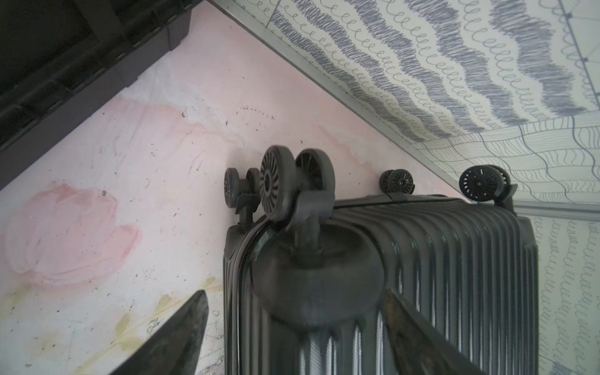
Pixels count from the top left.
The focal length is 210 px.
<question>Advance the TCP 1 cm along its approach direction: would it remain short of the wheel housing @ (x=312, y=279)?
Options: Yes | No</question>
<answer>Yes</answer>
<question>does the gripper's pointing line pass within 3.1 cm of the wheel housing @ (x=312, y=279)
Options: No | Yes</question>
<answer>Yes</answer>
